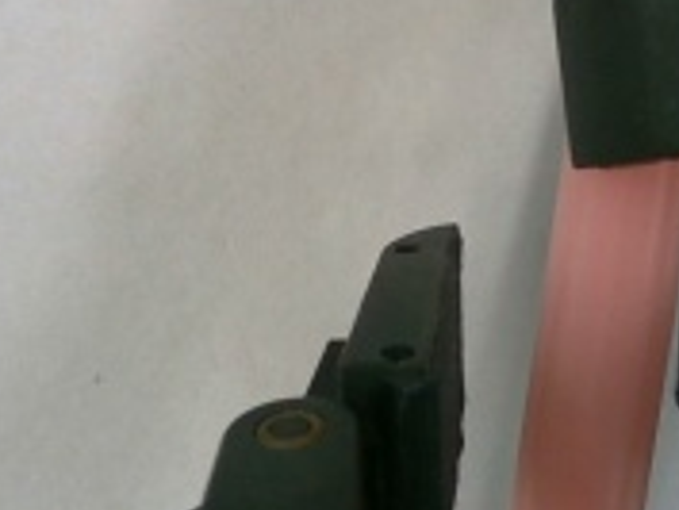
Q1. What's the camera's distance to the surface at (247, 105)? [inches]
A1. Approx. 6.2 in

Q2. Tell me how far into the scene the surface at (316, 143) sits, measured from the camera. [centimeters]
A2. Approx. 15.8 cm

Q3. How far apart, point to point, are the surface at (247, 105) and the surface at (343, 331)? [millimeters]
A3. Approx. 45 mm

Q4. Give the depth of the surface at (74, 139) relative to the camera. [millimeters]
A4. Approx. 154 mm

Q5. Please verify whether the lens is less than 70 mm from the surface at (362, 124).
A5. No

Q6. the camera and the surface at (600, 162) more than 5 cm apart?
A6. Yes

